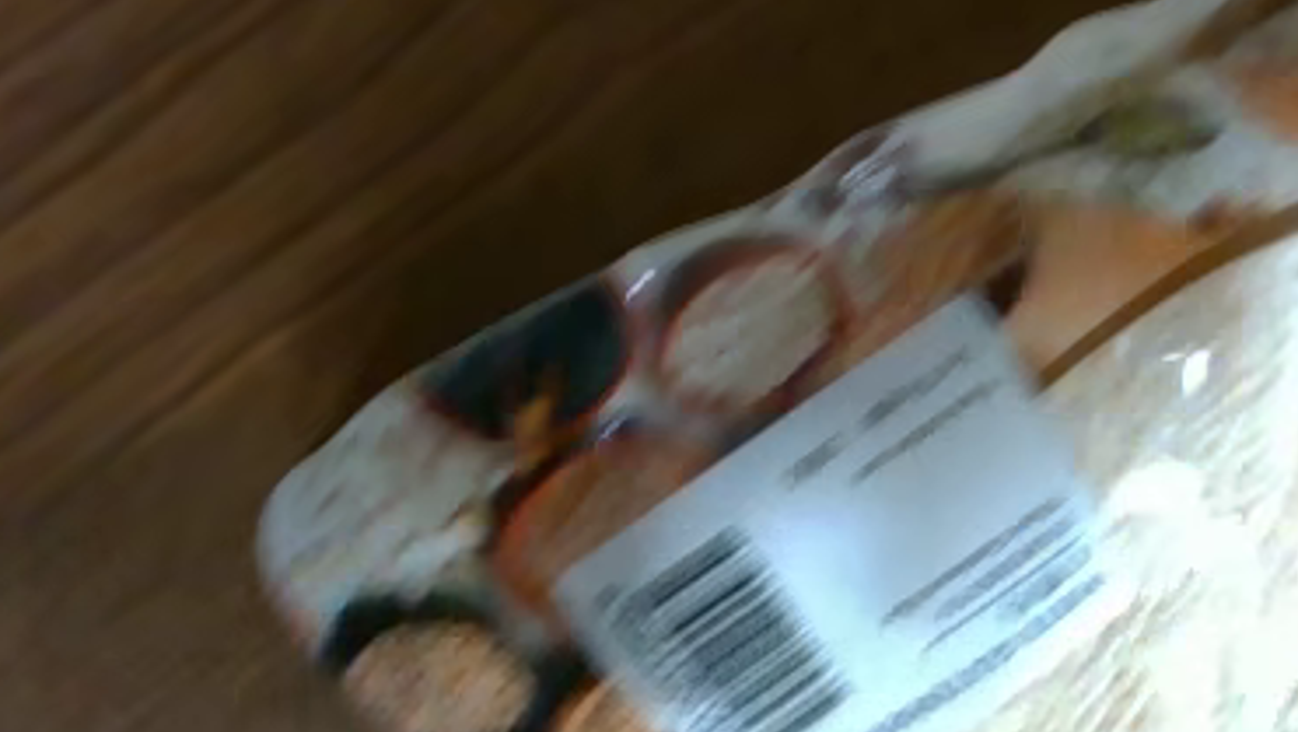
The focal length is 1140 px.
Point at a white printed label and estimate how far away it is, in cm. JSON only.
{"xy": [858, 583], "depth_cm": 11.4}
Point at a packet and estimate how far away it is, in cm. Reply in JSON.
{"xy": [1023, 502], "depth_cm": 11.8}
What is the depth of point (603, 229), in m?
0.121
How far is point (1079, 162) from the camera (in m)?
0.117
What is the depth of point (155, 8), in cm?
10.5
